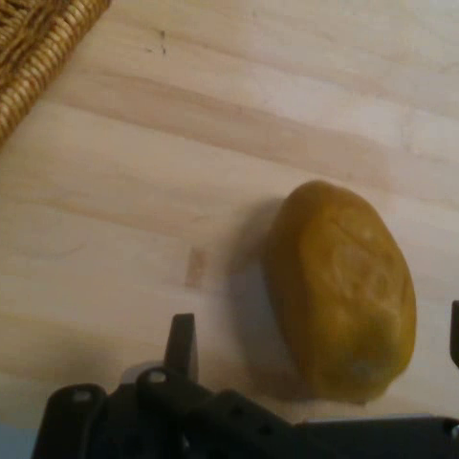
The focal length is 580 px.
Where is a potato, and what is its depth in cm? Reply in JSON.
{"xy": [344, 286], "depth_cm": 21.6}
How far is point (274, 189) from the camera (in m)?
0.278
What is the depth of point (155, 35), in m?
0.279
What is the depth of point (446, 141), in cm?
29.9
